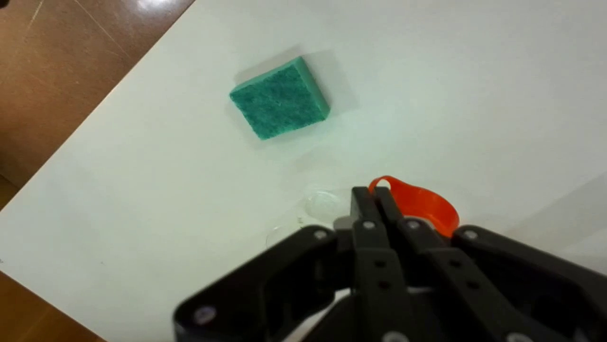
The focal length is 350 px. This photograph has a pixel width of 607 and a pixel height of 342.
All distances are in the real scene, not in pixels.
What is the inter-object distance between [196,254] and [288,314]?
53.5 cm

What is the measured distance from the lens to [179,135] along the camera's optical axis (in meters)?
0.429

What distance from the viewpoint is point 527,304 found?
10.2 cm

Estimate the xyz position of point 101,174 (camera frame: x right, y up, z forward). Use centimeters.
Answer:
(-31.4, -0.2, 53.3)

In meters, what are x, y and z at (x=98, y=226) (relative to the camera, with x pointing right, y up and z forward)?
(-0.383, -0.100, 0.643)

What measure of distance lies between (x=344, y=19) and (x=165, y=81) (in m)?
0.211

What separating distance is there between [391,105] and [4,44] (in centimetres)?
188.2

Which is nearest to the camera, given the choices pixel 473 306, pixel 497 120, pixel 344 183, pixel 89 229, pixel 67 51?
pixel 473 306

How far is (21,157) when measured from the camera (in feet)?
6.734

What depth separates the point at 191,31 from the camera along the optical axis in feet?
1.095

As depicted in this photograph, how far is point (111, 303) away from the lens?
0.881 m

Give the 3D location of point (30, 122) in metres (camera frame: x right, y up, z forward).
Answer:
(-1.432, 0.261, 1.807)

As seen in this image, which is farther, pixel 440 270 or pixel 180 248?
pixel 180 248

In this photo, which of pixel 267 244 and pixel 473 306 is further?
pixel 267 244

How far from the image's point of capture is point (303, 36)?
304mm

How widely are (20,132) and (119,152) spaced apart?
1922mm

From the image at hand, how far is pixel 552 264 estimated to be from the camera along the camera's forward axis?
10.4cm

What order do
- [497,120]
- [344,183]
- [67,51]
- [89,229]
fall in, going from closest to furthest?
1. [497,120]
2. [344,183]
3. [89,229]
4. [67,51]

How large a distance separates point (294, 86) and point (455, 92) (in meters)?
0.140

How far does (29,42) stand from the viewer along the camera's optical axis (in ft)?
4.781

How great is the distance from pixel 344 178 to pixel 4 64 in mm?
1916

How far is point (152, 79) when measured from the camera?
15.18 inches

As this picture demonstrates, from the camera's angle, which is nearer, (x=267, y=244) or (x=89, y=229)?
(x=267, y=244)
